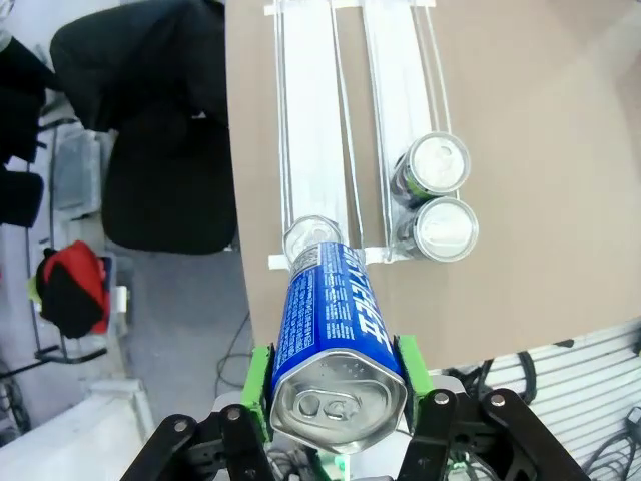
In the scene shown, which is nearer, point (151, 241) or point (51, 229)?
point (151, 241)

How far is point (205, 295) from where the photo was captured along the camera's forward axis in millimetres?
1391

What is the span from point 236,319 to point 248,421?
4.413 ft

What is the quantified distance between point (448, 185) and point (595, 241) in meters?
0.317

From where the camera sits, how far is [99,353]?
4.322 ft

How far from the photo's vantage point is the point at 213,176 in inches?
37.87

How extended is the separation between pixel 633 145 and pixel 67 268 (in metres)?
1.709

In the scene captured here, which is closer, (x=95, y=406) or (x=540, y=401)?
(x=540, y=401)

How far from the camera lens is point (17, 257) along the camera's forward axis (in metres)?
1.452

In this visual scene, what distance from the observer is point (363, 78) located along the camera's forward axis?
0.436 m

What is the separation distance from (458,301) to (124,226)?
0.959 meters

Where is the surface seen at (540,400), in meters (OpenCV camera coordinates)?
(0.405, 0.270, 0.575)

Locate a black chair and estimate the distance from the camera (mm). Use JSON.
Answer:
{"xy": [160, 130], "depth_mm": 939}

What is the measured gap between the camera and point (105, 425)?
1175 millimetres

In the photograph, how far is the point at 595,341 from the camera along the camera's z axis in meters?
0.567

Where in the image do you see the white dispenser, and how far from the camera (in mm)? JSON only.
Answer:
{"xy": [309, 120], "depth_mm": 439}

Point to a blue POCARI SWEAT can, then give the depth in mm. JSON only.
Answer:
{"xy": [329, 320], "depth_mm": 134}

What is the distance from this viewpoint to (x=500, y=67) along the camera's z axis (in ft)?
1.401

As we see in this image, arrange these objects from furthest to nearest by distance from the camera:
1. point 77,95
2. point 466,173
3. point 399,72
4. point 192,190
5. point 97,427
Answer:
point 97,427 → point 192,190 → point 77,95 → point 399,72 → point 466,173

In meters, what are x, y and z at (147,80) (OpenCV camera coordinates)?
(-0.460, -0.455, 0.767)
